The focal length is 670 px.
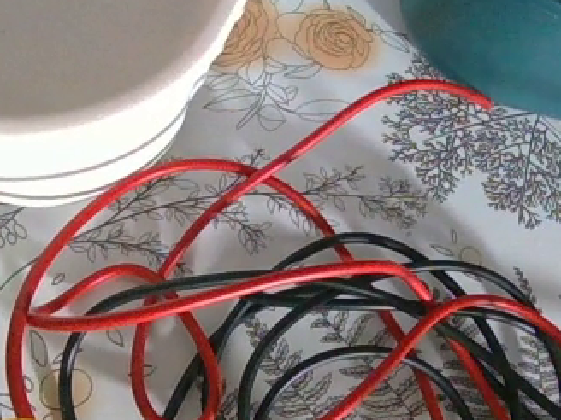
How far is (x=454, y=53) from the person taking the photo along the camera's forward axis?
213 mm

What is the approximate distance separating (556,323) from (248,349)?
0.098 metres

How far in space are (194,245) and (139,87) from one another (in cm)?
6.8

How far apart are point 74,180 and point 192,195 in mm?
44

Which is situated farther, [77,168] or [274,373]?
[274,373]

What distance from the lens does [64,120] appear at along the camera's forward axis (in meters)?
0.131

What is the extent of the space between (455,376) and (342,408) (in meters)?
0.050

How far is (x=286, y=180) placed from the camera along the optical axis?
21.0 cm

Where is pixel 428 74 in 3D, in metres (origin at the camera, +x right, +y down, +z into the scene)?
(0.053, -0.049, 0.237)

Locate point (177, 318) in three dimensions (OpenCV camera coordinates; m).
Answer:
(-0.028, 0.030, 0.187)

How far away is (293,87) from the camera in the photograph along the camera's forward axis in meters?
0.224

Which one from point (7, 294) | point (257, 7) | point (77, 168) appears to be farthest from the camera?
point (257, 7)

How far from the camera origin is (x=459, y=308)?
0.605ft

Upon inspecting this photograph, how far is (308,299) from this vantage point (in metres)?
0.178

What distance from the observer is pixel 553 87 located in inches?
8.22

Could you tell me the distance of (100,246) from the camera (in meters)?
0.191

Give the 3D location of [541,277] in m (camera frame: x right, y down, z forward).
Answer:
(0.085, 0.022, 0.213)

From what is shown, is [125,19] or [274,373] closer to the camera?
[274,373]

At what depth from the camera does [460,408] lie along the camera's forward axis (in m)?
0.185

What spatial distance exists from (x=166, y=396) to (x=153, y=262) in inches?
1.49

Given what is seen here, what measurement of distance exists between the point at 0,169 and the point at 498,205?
15.3 cm

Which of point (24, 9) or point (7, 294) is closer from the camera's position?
point (7, 294)

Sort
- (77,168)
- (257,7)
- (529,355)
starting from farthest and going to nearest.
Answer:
(257,7) → (529,355) → (77,168)
